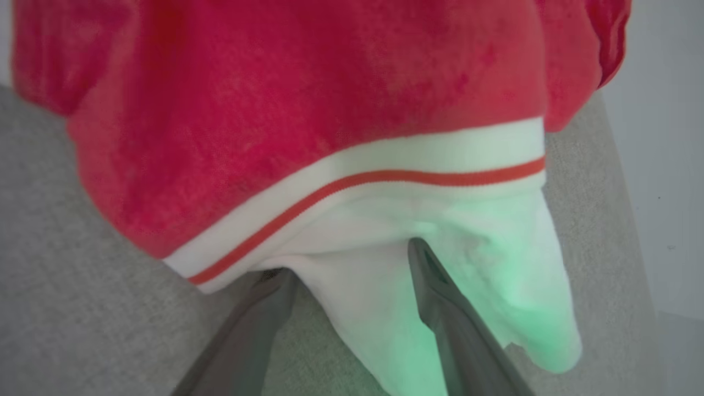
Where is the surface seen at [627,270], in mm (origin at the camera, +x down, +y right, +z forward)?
(58, 219, 203)

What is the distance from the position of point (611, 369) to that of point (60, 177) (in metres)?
0.345

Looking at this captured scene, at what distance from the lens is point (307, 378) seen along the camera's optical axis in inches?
4.22

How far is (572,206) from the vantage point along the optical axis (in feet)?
0.553

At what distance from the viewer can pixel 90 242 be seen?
81mm

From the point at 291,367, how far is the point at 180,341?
41 mm

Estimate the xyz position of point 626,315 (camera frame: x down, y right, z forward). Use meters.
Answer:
(0.095, 0.222, 0.206)

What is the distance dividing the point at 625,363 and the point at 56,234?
366mm

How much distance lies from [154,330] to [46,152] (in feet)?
0.210

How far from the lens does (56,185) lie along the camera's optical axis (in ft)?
0.254

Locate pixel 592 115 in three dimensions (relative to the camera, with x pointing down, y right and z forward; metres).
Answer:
(-0.056, 0.168, 0.181)

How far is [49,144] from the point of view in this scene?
7.6cm

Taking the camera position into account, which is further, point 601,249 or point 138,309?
point 601,249

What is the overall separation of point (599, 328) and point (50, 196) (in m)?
0.306

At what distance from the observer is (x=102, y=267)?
0.271 feet

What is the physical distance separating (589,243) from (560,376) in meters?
0.088

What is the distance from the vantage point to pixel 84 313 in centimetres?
8.2

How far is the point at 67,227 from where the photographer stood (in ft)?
0.259

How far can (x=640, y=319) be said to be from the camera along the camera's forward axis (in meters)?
0.220
